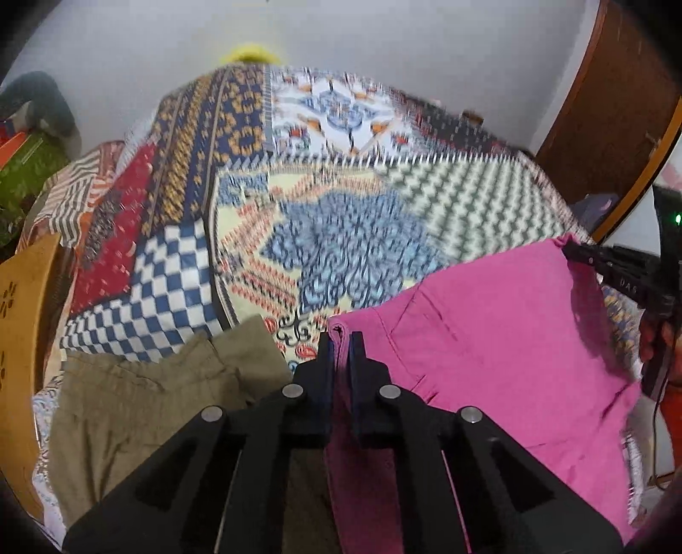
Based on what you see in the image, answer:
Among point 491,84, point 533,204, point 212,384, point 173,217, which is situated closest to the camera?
point 212,384

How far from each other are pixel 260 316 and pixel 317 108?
0.937 ft

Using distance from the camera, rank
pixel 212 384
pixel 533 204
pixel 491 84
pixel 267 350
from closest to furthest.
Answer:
pixel 212 384 → pixel 267 350 → pixel 533 204 → pixel 491 84

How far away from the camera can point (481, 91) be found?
1.133 meters

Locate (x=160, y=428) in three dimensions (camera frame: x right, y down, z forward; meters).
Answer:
(-0.124, 0.105, 0.122)

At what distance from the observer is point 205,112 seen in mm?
256

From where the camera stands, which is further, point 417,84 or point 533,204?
point 417,84

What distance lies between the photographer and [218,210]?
204 millimetres

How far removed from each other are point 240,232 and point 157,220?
96 mm

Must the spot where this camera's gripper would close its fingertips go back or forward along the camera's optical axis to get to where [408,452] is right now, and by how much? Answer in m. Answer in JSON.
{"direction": "back", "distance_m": 0.076}

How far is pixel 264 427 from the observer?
0.206 feet

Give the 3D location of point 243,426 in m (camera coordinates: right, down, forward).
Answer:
(-0.029, 0.044, 0.063)

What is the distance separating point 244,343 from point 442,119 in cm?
41.7

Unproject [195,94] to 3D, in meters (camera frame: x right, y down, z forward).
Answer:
(-0.217, -0.266, 0.273)

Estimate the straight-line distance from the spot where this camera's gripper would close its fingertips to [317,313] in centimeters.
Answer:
4.6

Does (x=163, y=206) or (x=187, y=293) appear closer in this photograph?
(x=187, y=293)

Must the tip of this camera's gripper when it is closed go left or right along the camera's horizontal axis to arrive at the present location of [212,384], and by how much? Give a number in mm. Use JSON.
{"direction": "left", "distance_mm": 79}

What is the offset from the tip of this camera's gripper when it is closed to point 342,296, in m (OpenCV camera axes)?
(0.000, -0.020, 0.044)

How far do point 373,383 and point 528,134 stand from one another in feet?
7.787

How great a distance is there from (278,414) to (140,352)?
19.4 cm

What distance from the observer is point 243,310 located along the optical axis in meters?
0.176

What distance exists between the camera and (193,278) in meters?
0.182

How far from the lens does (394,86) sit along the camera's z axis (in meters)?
1.054

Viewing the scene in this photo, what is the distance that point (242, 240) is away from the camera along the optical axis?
0.633 feet

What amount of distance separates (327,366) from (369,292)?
3.38 inches

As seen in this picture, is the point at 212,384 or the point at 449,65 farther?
the point at 449,65

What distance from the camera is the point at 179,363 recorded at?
14.7cm
